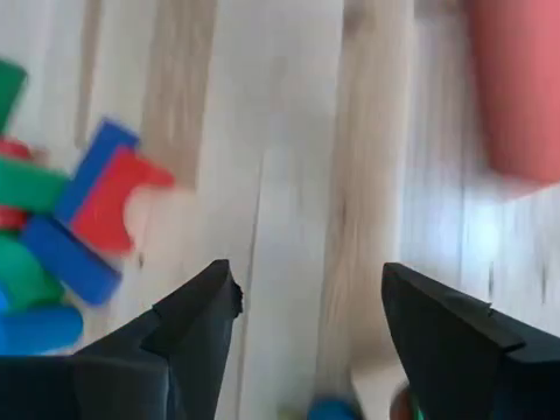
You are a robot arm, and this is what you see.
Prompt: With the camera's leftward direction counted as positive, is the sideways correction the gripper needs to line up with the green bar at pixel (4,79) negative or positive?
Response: positive

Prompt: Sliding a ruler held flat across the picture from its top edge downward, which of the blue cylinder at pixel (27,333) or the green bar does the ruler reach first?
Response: the green bar

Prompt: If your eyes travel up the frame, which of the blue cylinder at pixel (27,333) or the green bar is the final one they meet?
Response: the green bar

